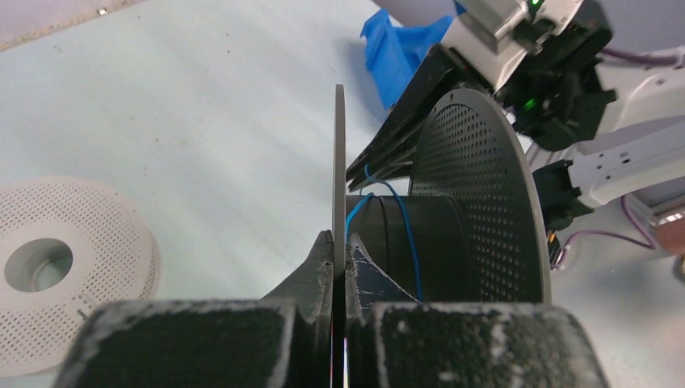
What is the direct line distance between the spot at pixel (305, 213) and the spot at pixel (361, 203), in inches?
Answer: 13.7 inches.
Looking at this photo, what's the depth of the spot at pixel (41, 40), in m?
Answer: 0.527 metres.
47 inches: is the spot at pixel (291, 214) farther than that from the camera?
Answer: No.
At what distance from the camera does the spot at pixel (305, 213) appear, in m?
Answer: 0.520 metres.
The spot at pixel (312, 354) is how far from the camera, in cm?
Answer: 5.2 centimetres.
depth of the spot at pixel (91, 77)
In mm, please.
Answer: 522 millimetres.
